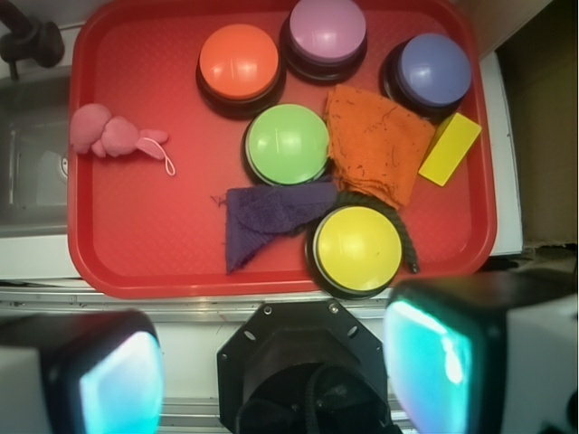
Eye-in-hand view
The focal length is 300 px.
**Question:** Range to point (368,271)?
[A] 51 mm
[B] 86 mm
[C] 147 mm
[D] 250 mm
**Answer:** [D] 250 mm

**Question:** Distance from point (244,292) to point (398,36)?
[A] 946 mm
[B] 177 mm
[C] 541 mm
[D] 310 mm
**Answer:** [D] 310 mm

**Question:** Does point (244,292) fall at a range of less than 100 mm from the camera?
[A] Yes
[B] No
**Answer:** [B] No

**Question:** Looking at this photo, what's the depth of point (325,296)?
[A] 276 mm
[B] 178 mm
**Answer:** [A] 276 mm

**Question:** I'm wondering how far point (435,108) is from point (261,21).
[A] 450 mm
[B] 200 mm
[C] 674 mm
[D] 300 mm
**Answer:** [B] 200 mm

